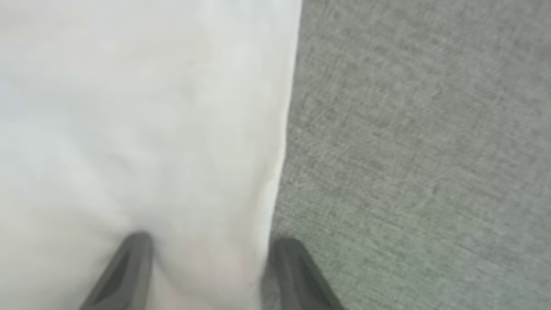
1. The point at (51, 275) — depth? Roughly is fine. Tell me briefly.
I'd estimate 0.09 m.
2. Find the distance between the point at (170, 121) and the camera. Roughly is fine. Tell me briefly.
The point at (170, 121) sits about 0.09 m away.
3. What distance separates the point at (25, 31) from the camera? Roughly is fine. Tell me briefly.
0.09 m from the camera.
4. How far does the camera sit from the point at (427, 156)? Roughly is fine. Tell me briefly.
I'd say 0.10 m.
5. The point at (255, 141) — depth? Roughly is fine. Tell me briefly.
Roughly 0.10 m.
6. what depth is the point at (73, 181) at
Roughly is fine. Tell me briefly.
Around 0.09 m.
